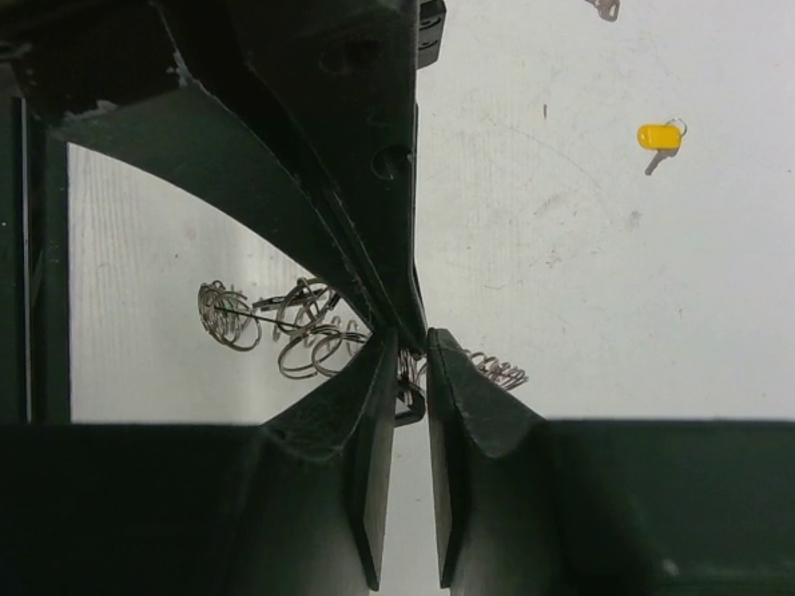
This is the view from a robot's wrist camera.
### If you covered the right half of this photo with your hand, would most of the small silver key at pixel (607, 4) still be visible?
1) yes
2) no
2

### After exchanging the two side halves of this picture, would the left half contain the small silver key at pixel (607, 4)?
1) yes
2) no
1

